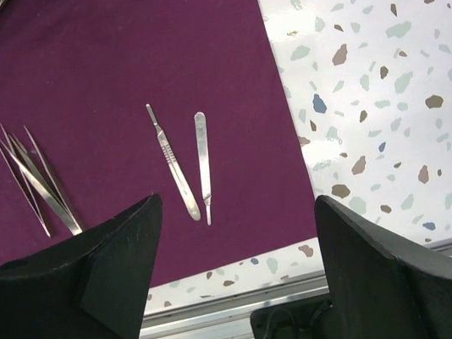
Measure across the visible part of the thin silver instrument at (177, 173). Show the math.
Actual size ~ 13.5 cm
Opposite edges: (148, 104), (197, 220)
Size in the image = sqrt((197 - 148)**2 + (220 - 104)**2) = 126 px
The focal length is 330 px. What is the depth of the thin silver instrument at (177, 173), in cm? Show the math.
Distance = focal length * actual size / size in the image = 330 * 13.5 / 126 = 35.4 cm
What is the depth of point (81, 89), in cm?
33.8
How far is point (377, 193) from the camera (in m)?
0.375
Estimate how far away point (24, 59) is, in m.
0.330
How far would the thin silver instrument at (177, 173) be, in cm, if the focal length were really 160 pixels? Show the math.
Distance = focal length * actual size / size in the image = 160 * 13.5 / 126 = 17.1 cm
